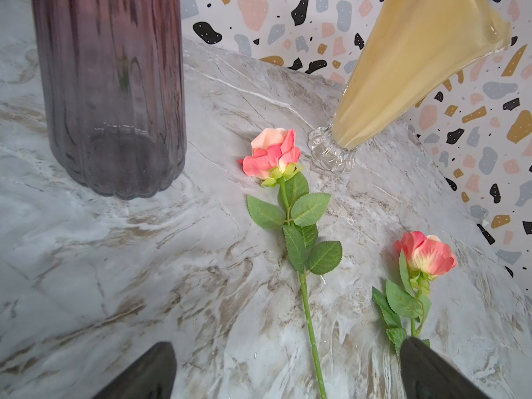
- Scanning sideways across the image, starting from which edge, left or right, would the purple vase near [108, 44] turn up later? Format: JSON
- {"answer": "right"}
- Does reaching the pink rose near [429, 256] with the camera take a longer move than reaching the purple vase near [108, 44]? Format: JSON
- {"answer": "yes"}
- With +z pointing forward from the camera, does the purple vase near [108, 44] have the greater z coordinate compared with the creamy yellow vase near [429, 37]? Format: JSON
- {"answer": "no"}
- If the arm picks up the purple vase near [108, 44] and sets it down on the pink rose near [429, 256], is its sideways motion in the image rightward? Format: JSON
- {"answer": "yes"}
